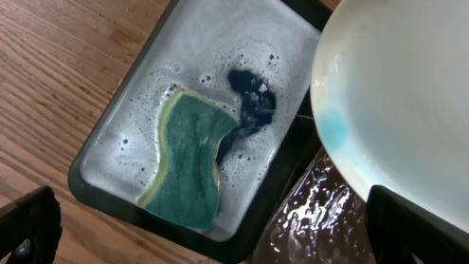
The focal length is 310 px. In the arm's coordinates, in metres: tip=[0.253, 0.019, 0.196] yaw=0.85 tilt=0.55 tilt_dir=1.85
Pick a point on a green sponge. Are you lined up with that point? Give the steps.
Green sponge: pixel (189, 160)
Where the gripper would land: (142, 128)
Offset right in the picture ≈ 0.042 m
Offset up in the picture ≈ -0.028 m
Picture right, in the arm's axes = (cos(yaw), sin(yaw)) = (cos(0.85), sin(0.85)) = (0.660, 0.751)
Picture up, in the arm's axes = (-sin(yaw), cos(yaw)) = (-0.751, 0.660)
Move = offset right × picture right + offset up × picture up = 0.042 × (0.660, 0.751) + (-0.028) × (-0.751, 0.660) = (0.049, 0.013) m
New position = tip + move = (0.253, 0.019) + (0.049, 0.013) = (0.302, 0.032) m
Length of the move = √(0.049² + 0.013²) = 0.051 m
Lined up (within 0.02 m)? 0.051 ≥ 0.02, so no
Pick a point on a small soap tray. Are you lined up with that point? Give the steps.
Small soap tray: pixel (113, 126)
Where the gripper would land: (142, 128)
Offset right in the picture ≈ -0.026 m
Offset up in the picture ≈ 0.002 m
Picture right, in the arm's axes = (cos(yaw), sin(yaw)) = (cos(0.85), sin(0.85)) = (0.660, 0.751)
Picture up, in the arm's axes = (-sin(yaw), cos(yaw)) = (-0.751, 0.660)
Move = offset right × picture right + offset up × picture up = -0.026 × (0.660, 0.751) + 0.002 × (-0.751, 0.660) = (-0.019, -0.018) m
New position = tip + move = (0.253, 0.019) + (-0.019, -0.018) = (0.234, 0.001) m
Length of the move = √((-0.019)² + (-0.018)²) = 0.026 m
Lined up (within 0.02 m)? 0.026 ≥ 0.02, so no
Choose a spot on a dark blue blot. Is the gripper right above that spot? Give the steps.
Dark blue blot: pixel (250, 103)
Where the gripper would land: (142, 128)
Offset right in the picture ≈ 0.113 m
Offset up in the picture ≈ 0.025 m
Picture right, in the arm's axes = (cos(yaw), sin(yaw)) = (cos(0.85), sin(0.85)) = (0.660, 0.751)
Picture up, in the arm's axes = (-sin(yaw), cos(yaw)) = (-0.751, 0.660)
Move = offset right × picture right + offset up × picture up = 0.113 × (0.660, 0.751) + 0.025 × (-0.751, 0.660) = (0.056, 0.101) m
New position = tip + move = (0.253, 0.019) + (0.056, 0.101) = (0.309, 0.120) m
Length of the move = √(0.056² + 0.101²) = 0.115 m
Lined up (within 0.02 m)? 0.115 ≥ 0.02, so no
